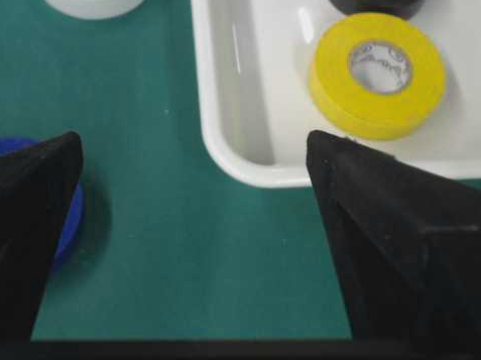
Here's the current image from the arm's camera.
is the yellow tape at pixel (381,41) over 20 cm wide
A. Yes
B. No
B. No
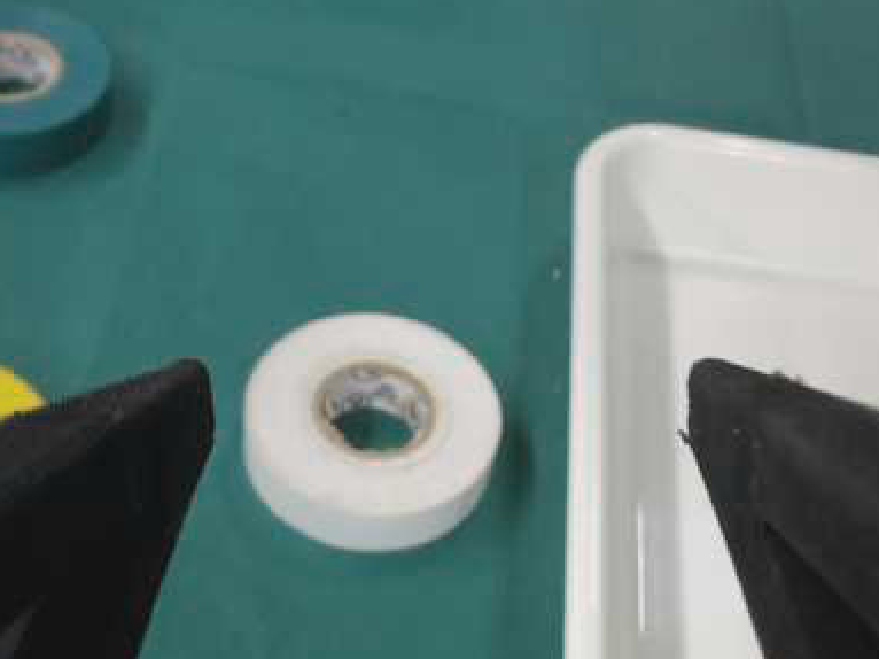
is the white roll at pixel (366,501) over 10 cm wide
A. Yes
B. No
B. No
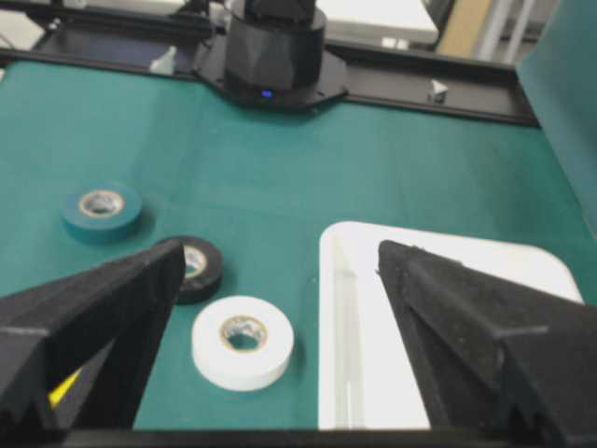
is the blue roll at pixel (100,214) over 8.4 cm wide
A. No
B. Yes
A. No
